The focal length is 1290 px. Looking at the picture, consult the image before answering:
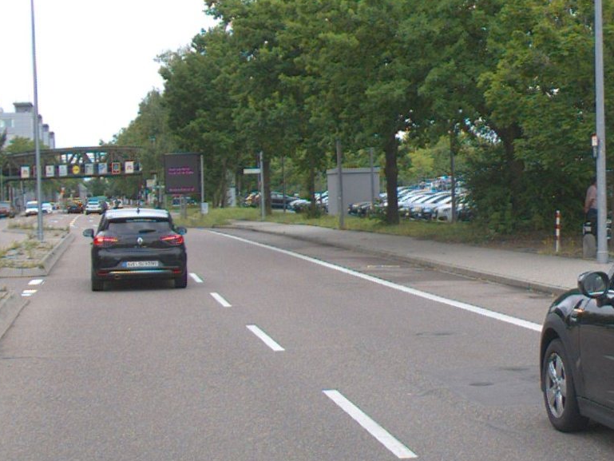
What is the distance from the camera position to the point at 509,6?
106ft

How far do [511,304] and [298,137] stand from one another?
48.1 m

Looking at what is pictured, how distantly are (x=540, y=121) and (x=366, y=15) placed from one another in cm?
720

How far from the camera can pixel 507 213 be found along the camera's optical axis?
36.5m

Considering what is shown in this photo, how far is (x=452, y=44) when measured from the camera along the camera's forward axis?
1474 inches

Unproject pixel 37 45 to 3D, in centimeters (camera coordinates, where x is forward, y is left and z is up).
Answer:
(4890, 993, 654)

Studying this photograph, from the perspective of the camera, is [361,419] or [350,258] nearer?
[361,419]

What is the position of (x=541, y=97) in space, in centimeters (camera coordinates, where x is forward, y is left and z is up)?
(3202, -590, 320)

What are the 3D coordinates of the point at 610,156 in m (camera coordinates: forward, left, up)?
(26.67, -6.38, 1.48)

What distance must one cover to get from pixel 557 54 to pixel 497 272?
15.0ft

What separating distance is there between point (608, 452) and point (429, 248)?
89.6 ft

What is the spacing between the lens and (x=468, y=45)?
3429 cm

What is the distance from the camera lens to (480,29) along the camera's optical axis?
33.2 m

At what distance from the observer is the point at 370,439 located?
28.0 feet

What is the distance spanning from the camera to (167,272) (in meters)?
23.0

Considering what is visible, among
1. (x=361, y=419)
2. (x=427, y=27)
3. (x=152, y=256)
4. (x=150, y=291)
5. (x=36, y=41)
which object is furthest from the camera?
(x=36, y=41)

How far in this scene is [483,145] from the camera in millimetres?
38207

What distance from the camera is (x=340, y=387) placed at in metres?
11.2

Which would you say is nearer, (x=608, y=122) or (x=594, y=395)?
(x=594, y=395)

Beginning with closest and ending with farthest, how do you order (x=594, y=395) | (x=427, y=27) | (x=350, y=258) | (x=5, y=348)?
(x=594, y=395) → (x=5, y=348) → (x=427, y=27) → (x=350, y=258)

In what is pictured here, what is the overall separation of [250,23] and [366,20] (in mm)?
14973

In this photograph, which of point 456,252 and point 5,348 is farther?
point 456,252

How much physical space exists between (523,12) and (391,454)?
2030 cm
